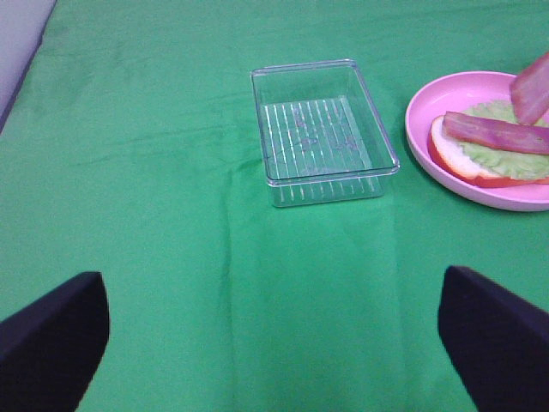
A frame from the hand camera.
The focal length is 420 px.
- How deep is the bacon strip @ (492,133) relative to the fingertips, in the gripper's pointing direction? Use cm. A rough figure will do. Format: JSON
- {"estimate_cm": 35}
- How distant is the bread slice from the gripper fingertips? Use cm. A rough figure will do. Format: JSON
- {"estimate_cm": 40}
- Sideways, where's the bacon strip @ (492,133) compared to the fingertips? Use cm. A rough figure will do. Format: JSON Use signs: + is right.
- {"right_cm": 24}
